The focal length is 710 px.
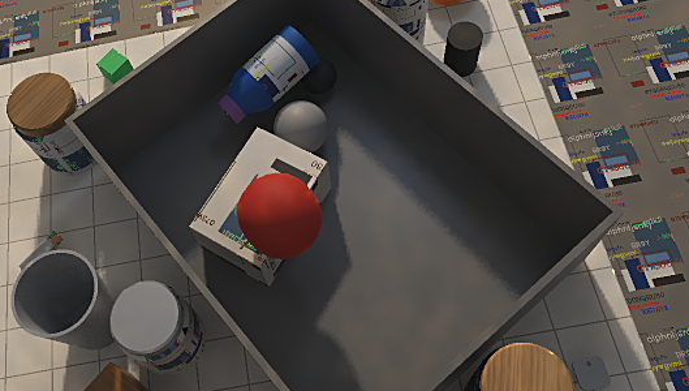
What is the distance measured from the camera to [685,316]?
1.525 m

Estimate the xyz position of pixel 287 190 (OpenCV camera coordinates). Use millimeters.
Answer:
(-48, -4, 593)

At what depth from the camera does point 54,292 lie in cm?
65.1

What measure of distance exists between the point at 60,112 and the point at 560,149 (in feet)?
1.665

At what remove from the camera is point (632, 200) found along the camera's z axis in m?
1.628

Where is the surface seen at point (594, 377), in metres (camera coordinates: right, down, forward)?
(0.219, 0.160, 0.660)

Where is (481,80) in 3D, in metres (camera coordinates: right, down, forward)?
(0.148, -0.126, 0.790)

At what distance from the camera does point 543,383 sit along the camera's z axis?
545 mm

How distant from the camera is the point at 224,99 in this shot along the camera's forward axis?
72.2 centimetres

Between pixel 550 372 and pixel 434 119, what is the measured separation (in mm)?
290

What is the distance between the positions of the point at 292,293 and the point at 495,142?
9.47 inches

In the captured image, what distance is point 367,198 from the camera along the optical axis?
73.5 centimetres

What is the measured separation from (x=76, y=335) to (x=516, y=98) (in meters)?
0.506

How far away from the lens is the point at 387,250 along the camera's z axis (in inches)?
28.04

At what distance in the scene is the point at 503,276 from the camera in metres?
0.698

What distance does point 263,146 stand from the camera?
27.29 inches
